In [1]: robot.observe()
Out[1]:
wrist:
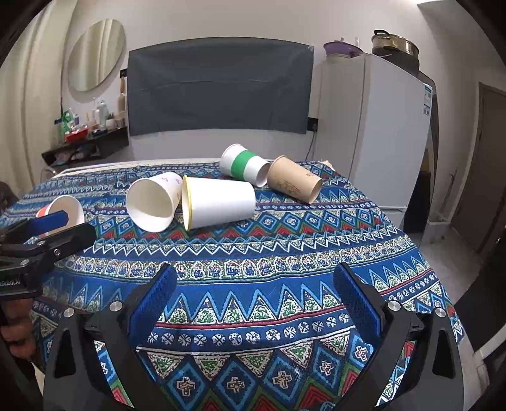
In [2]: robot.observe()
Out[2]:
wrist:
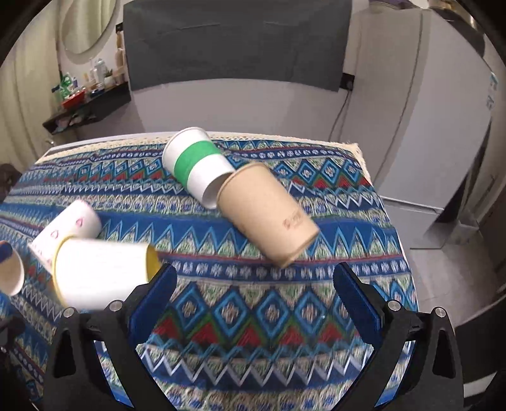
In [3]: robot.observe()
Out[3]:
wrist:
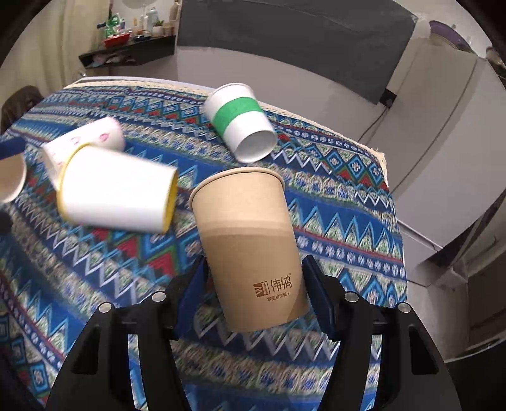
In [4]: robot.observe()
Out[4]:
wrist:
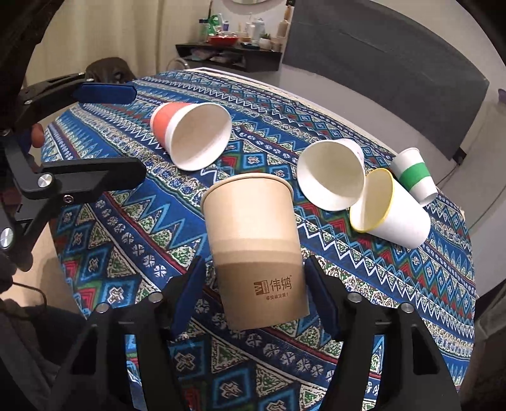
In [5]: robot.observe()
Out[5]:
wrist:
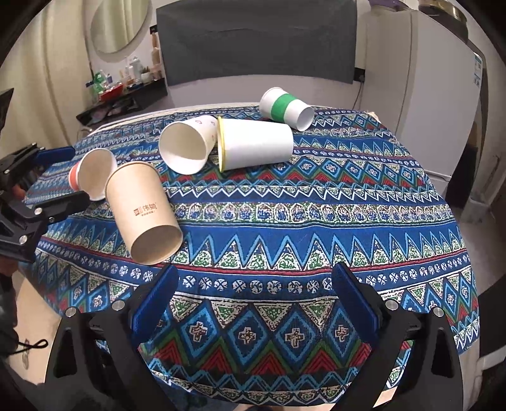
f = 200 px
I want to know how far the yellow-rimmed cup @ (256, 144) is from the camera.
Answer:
roughly 8.6 in
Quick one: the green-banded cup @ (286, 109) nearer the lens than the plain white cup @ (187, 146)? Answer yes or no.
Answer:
no
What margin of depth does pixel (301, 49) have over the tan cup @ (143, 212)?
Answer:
roughly 24.9 in
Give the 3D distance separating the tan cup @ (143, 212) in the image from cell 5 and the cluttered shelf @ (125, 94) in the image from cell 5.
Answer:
roughly 46.6 in
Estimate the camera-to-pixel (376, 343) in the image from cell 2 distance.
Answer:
roughly 2.0 in
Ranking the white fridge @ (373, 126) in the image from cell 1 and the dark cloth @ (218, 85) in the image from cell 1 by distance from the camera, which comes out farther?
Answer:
the dark cloth
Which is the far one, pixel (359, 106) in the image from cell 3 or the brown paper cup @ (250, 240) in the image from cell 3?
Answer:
pixel (359, 106) in the image from cell 3
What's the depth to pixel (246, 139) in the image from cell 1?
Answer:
roughly 44.8 in
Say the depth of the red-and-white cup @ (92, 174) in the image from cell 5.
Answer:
roughly 8.4 in
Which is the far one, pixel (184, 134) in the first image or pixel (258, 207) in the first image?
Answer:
pixel (184, 134) in the first image
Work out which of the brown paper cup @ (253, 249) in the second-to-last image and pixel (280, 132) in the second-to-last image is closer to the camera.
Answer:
the brown paper cup @ (253, 249) in the second-to-last image
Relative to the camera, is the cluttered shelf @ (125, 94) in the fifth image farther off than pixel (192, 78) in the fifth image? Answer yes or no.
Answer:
no
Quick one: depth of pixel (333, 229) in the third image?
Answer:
roughly 7.9 in
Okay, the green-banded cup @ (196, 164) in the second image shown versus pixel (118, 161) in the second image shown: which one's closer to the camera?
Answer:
the green-banded cup @ (196, 164) in the second image shown
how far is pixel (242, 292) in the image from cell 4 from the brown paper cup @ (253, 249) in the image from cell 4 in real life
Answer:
roughly 0.9 in
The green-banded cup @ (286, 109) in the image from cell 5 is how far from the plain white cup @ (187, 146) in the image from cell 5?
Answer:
roughly 7.5 in
